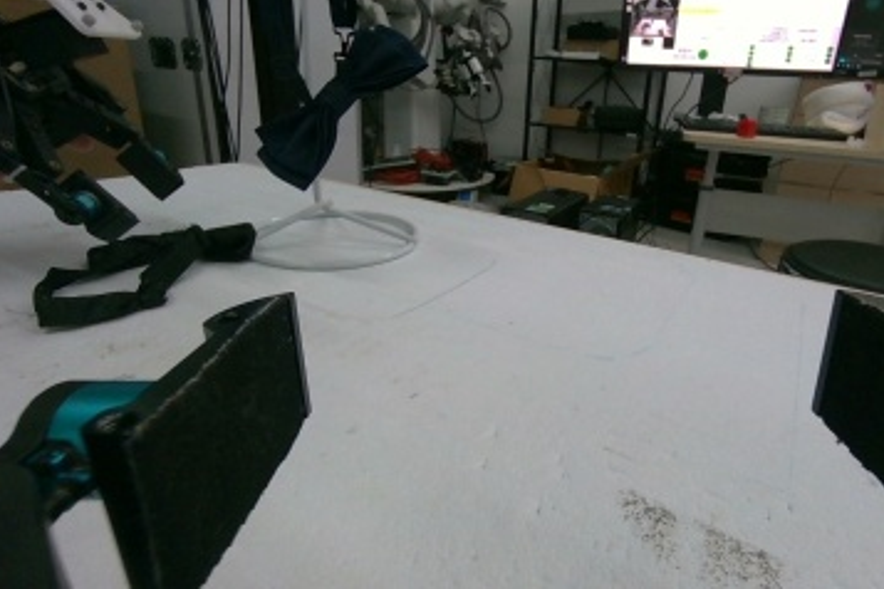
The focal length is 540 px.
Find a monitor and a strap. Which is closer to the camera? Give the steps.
Monitor: at (751, 33), depth ~ 151.6 cm
Strap: at (169, 251), depth ~ 33.9 cm
Depths: 33.9 < 151.6
Closer: strap
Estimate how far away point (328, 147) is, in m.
0.332
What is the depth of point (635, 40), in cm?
162.3
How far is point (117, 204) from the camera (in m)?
0.315
